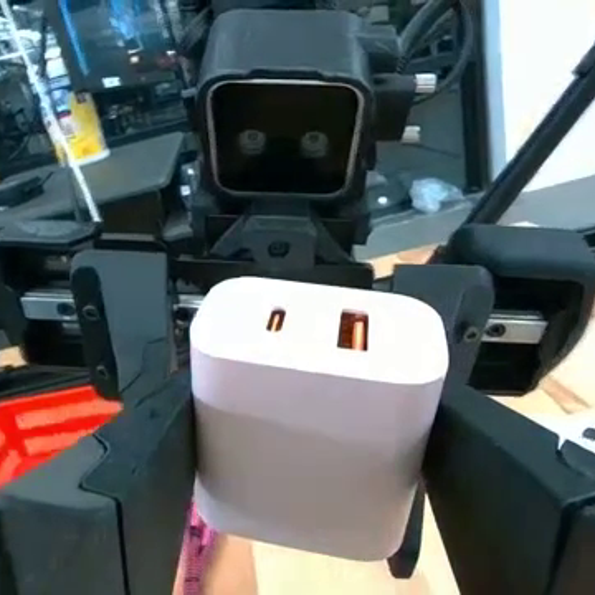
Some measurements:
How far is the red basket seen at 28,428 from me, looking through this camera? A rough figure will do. Close to 46 centimetres.
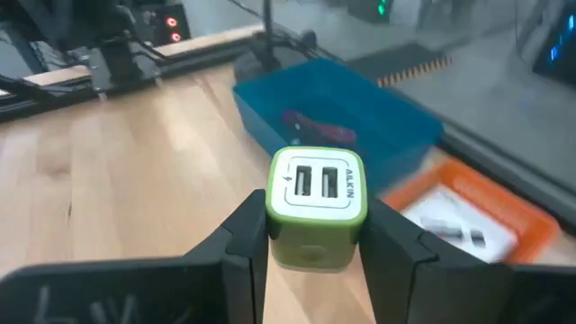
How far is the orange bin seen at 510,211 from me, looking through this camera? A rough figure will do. Close to 29 centimetres.
